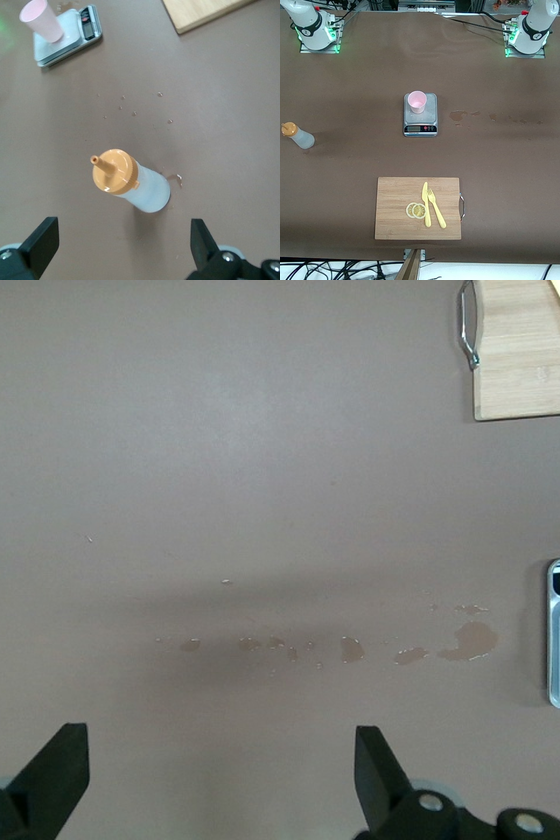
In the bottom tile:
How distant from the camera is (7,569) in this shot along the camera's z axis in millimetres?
545

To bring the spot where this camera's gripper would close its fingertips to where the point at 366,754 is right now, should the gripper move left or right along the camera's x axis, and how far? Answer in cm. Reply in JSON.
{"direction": "right", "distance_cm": 4.6}

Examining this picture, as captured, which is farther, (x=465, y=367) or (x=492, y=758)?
(x=492, y=758)

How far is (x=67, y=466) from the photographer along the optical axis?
20.91 inches

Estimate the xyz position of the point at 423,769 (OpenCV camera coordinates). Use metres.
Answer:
(0.199, 0.291, 0.633)

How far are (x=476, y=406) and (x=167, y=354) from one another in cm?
37.2

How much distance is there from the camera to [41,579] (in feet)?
1.805

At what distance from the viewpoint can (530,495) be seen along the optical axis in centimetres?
58.4

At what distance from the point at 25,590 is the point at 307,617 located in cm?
35.9

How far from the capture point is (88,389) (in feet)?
1.704

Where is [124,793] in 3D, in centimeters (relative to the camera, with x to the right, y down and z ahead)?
(-21.5, 32.3, 60.4)

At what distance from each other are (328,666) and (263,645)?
0.299 feet

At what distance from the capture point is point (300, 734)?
0.611 meters

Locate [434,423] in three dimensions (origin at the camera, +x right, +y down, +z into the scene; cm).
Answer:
(18.6, -16.6, 55.9)

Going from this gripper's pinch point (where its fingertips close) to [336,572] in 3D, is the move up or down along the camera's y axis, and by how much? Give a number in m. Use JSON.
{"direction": "up", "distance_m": 0.048}

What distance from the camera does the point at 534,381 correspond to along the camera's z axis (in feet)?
1.800

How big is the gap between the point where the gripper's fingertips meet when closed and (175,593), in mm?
420

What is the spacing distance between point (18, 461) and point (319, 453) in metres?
0.363

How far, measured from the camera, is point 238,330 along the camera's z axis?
0.524 metres

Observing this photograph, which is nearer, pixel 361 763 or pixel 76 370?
pixel 361 763

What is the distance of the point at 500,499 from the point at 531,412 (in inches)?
4.19

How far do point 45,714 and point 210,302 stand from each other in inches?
21.93

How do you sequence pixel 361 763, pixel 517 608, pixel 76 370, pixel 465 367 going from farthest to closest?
1. pixel 517 608
2. pixel 465 367
3. pixel 76 370
4. pixel 361 763

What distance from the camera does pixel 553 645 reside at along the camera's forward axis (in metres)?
0.591

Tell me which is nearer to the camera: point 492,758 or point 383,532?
point 383,532

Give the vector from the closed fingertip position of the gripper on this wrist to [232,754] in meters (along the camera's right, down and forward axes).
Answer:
(-0.044, 0.200, 0.445)

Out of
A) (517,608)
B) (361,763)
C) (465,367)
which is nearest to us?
(361,763)
